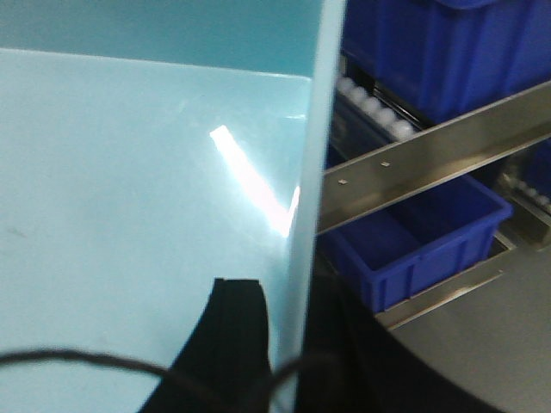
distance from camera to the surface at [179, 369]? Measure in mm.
I'd say 74 millimetres.

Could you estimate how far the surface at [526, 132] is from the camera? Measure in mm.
It's 576 millimetres away.

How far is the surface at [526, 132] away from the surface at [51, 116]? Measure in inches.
Around 22.7 inches.

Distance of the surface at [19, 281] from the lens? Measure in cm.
That's 19.3 centimetres.

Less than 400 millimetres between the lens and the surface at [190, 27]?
Yes

